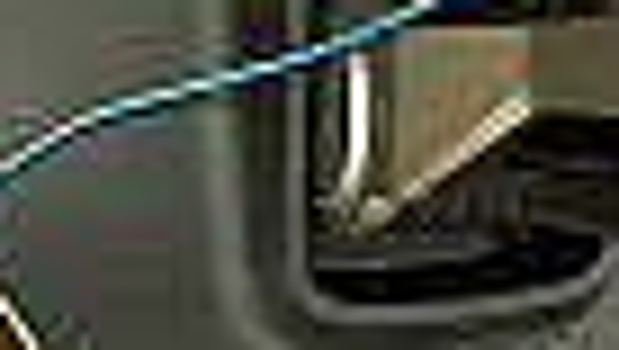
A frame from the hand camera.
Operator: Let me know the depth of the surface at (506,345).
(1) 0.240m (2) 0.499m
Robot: (2)
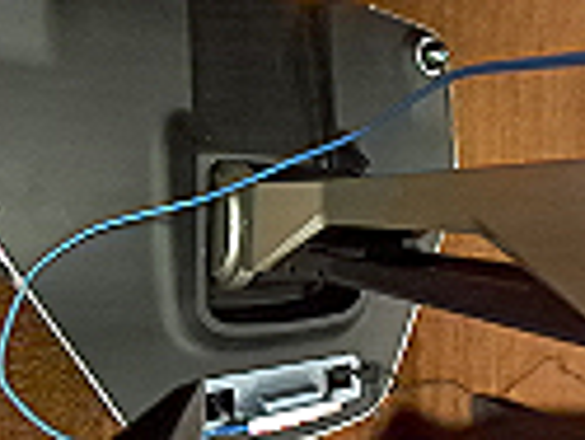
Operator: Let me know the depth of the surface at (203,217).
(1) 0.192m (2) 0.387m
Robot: (2)
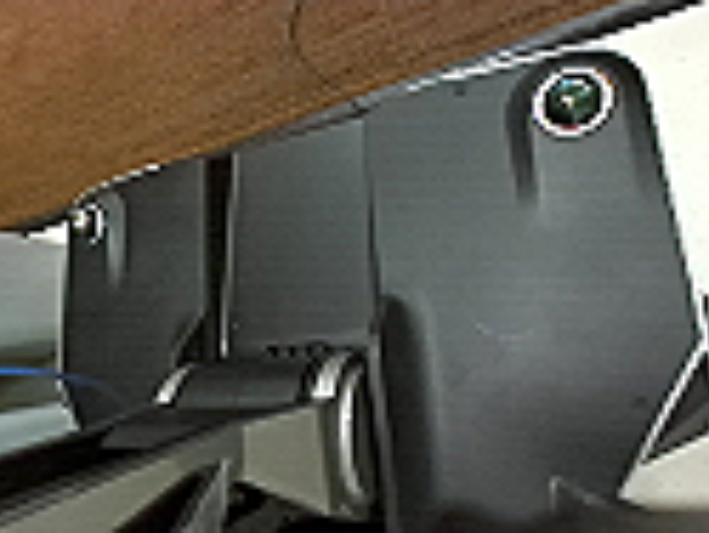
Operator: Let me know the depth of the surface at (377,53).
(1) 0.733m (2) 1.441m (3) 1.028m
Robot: (1)
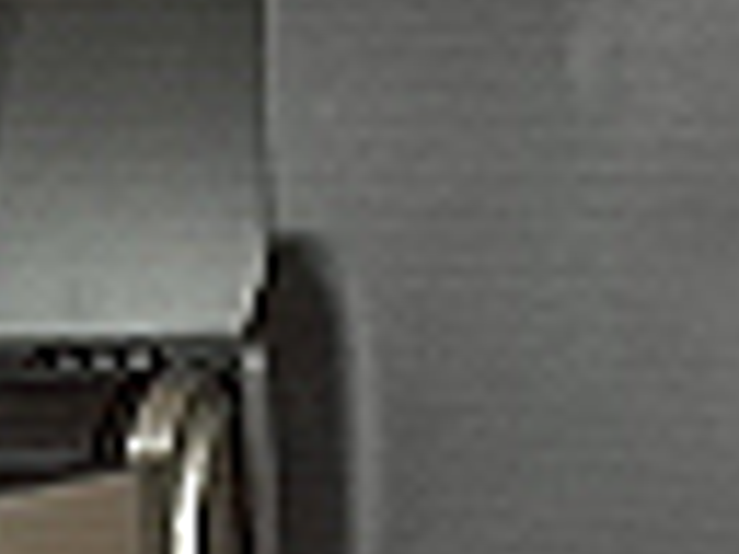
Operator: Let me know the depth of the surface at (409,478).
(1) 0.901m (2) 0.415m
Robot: (2)
